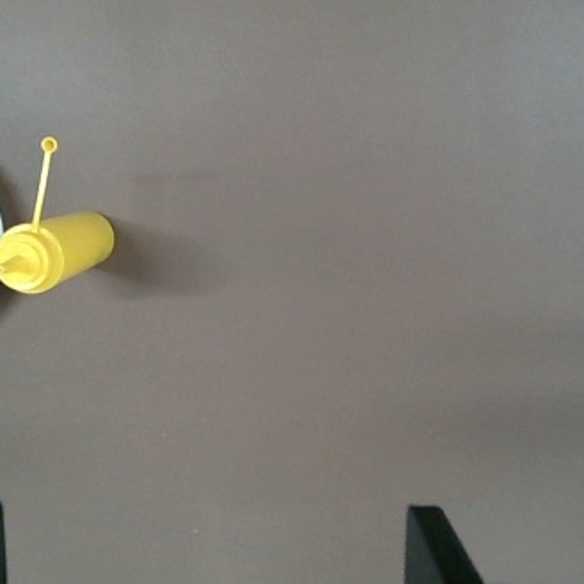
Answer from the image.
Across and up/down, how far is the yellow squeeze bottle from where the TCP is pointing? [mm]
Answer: 129 left / 36 up
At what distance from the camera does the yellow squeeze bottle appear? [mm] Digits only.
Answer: 457
